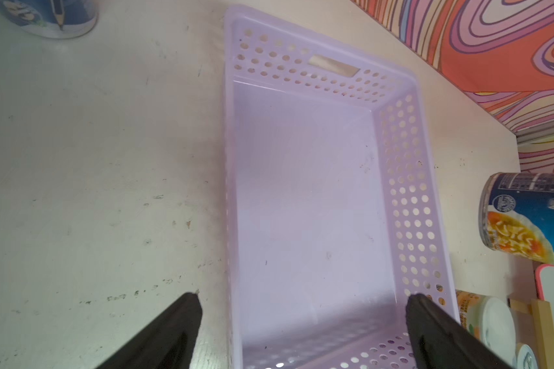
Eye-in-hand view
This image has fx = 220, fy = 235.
<question>For the fingers to point straight at the taller blue can at [58, 15], how much horizontal and vertical travel is needed? Roughly is fine. Write numbers in words.</question>
<answer>Nineteen centimetres to the left, then twelve centimetres up</answer>
<question>Given the gripper's current pointing direction, how far ahead of the fingertips is the taller blue can at [58, 15]? Roughly is fine. Write numbers in words.</question>
<answer>Fourteen centimetres</answer>
